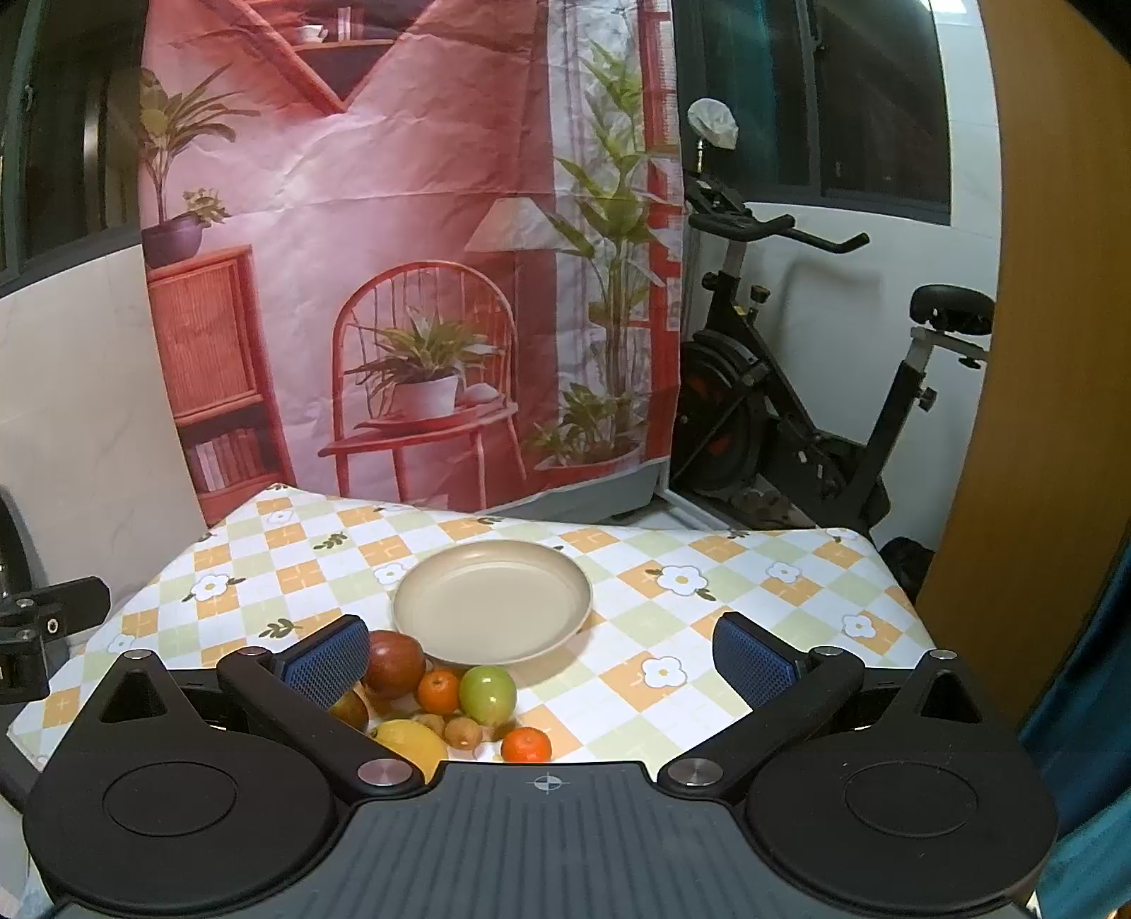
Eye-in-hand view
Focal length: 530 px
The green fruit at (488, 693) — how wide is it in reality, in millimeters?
44 millimeters
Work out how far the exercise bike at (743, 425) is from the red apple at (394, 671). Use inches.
49.0 inches
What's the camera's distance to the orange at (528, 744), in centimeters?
35.1 centimeters
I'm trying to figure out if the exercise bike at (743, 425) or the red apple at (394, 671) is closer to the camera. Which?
the red apple
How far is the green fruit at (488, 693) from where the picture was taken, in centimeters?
38.4 centimeters
